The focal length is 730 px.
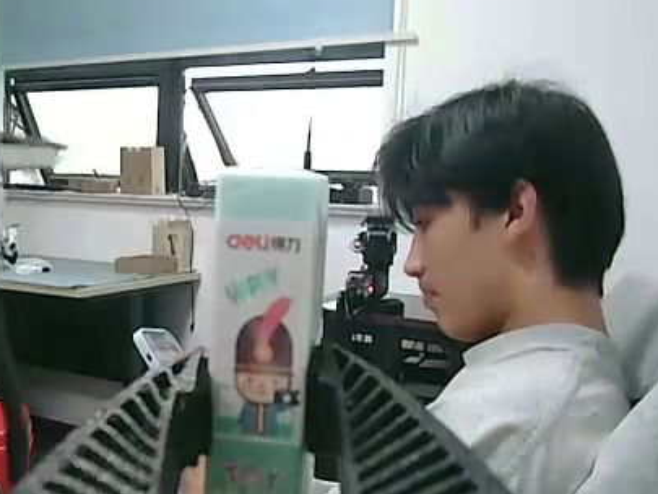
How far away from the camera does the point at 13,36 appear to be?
9.414 feet

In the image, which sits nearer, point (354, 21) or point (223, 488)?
point (223, 488)

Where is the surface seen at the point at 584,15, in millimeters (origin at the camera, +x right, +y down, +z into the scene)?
(652, -592, 1878)

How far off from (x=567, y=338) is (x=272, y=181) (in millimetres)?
532

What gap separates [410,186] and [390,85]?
58.57 inches

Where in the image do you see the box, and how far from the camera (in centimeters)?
(264,346), 12.8 centimeters

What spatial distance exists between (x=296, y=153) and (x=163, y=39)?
2.091ft

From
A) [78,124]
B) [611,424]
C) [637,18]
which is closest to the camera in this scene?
[611,424]

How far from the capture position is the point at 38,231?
2.953 m

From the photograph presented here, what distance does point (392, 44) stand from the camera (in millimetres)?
2147

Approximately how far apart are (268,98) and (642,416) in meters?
2.073

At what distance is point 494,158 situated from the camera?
0.645m

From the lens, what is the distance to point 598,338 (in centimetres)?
61.0

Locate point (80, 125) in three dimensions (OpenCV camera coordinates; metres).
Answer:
(-0.969, -0.472, 2.863)

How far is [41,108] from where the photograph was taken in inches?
116.28

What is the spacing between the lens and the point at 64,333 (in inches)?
105.53

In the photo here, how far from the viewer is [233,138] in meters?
2.506

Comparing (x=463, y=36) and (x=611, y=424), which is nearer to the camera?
(x=611, y=424)
